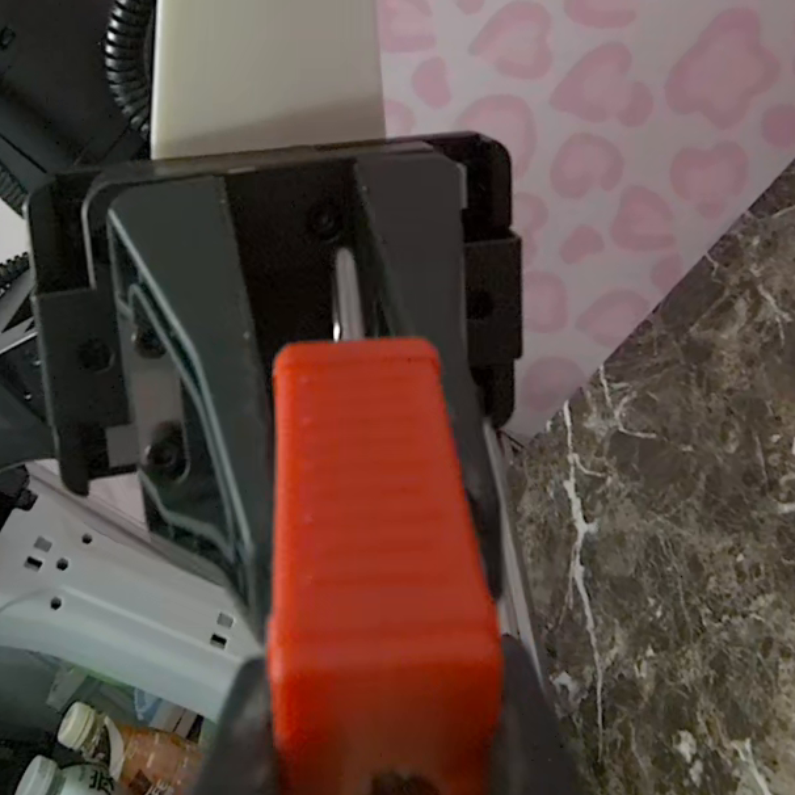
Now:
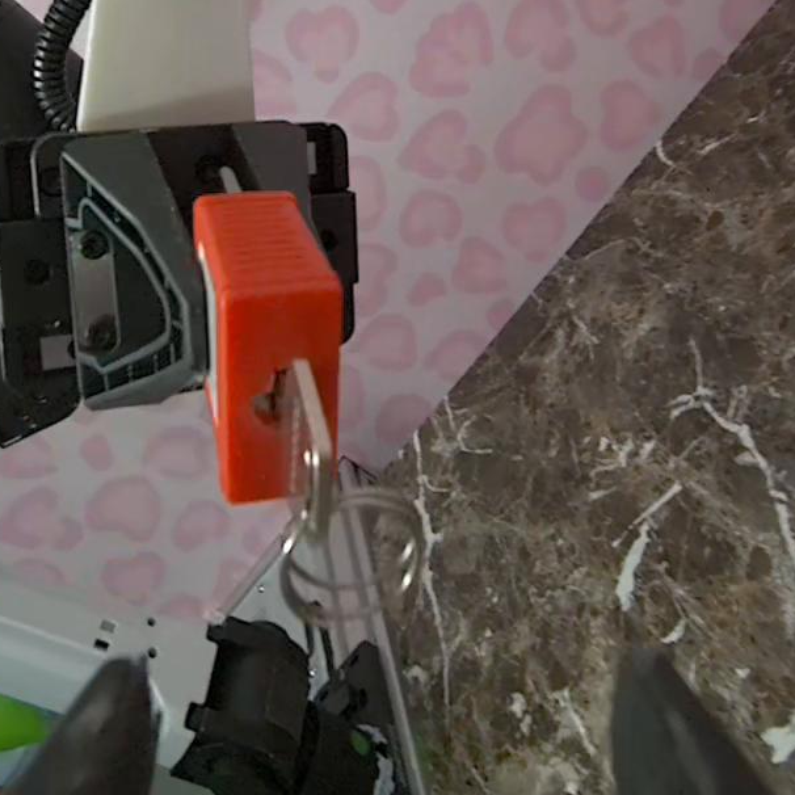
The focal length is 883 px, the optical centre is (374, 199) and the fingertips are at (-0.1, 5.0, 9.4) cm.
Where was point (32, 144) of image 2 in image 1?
[86, 186]
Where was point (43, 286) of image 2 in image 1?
[102, 373]
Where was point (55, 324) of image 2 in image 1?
[117, 418]
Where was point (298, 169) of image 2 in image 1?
[445, 207]
